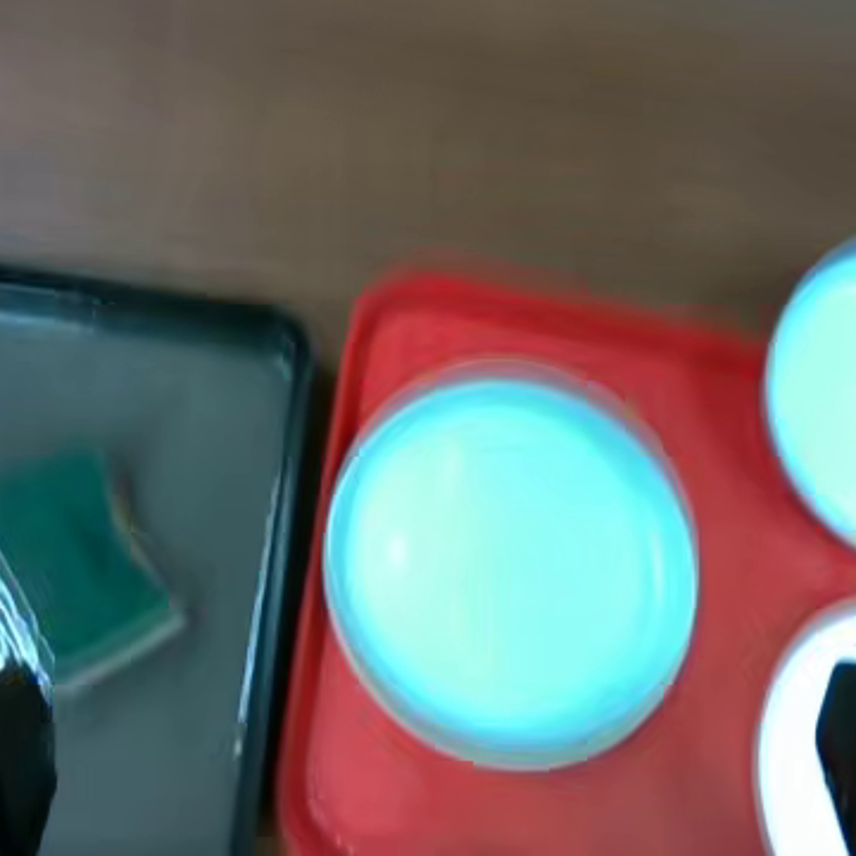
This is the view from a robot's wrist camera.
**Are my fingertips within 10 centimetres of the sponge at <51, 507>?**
no

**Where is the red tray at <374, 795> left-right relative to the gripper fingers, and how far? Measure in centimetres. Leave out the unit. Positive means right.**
-2.7

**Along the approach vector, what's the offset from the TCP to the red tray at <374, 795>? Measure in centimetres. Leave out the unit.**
16.4

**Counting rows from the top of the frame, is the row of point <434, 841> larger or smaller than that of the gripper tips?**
larger

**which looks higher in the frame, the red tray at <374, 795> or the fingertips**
the fingertips

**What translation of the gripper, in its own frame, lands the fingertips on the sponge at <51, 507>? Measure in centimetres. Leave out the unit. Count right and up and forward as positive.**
[-16.7, -10.5, 21.3]

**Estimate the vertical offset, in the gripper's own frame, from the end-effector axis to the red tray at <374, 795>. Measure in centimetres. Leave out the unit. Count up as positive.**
-22.3

